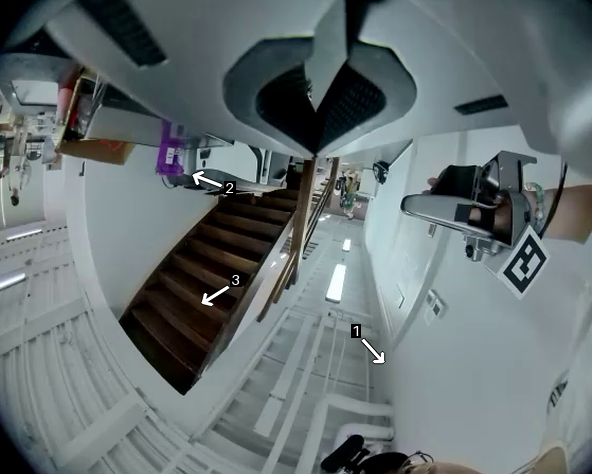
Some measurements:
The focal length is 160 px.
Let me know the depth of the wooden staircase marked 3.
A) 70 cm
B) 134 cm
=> B) 134 cm
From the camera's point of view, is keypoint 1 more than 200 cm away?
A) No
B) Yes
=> A) No
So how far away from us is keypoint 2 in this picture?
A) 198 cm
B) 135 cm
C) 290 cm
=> B) 135 cm
